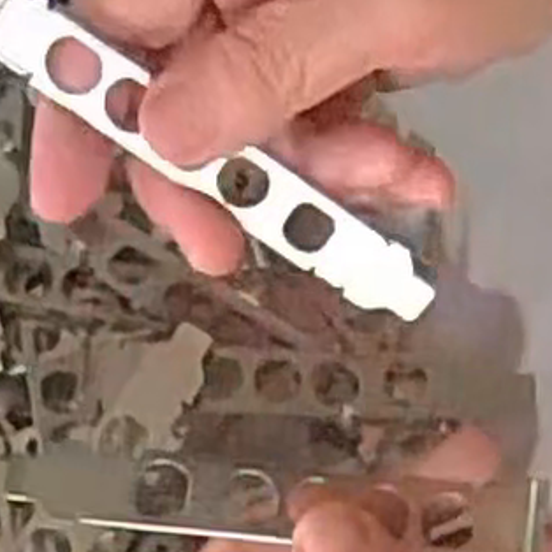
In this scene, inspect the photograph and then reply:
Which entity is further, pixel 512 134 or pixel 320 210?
pixel 512 134

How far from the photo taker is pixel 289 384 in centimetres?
34.5

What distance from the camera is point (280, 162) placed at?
302 mm

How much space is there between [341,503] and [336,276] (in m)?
0.060

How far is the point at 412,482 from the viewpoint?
0.944 ft

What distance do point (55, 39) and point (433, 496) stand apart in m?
0.134

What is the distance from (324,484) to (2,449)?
103 mm

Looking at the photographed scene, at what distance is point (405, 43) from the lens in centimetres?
27.9

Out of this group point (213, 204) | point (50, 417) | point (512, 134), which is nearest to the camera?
point (213, 204)

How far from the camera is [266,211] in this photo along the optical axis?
1.004 feet

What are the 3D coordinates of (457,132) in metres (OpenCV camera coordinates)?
(0.055, -0.043, 0.381)

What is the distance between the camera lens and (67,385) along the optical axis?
35.2 centimetres

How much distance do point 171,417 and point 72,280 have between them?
0.179 feet

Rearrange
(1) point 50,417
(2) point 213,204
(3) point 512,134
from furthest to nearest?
1. (3) point 512,134
2. (1) point 50,417
3. (2) point 213,204

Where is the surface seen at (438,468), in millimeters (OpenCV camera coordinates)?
(38, 45, 289)

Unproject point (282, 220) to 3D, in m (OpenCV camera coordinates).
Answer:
(0.002, -0.013, 0.307)

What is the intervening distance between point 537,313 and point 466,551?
0.325ft

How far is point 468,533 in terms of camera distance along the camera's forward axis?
28.7 cm

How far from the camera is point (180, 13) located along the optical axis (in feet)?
0.975

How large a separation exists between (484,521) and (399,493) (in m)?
0.021

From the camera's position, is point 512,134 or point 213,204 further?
point 512,134

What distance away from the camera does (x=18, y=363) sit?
1.165 feet
